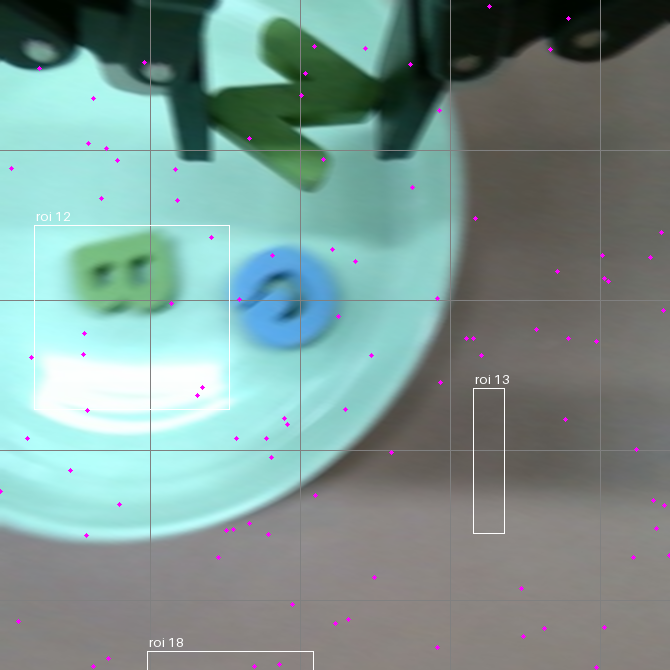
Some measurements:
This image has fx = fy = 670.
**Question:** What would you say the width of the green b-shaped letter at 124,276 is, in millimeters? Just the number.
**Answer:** 32

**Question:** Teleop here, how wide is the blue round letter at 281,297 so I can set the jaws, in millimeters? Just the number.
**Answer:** 30

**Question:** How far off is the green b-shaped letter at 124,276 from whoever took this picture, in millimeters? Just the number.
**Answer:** 204

